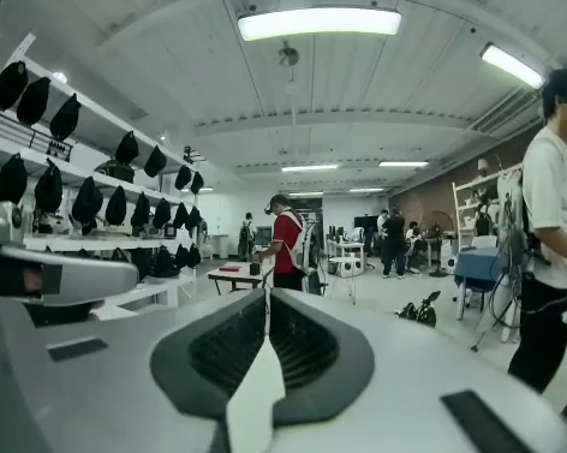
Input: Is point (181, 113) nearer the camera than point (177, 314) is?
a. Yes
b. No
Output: b
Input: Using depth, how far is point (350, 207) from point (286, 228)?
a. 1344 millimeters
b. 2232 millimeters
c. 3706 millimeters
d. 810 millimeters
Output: c
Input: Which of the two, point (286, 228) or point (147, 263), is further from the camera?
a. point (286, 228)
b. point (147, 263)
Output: a
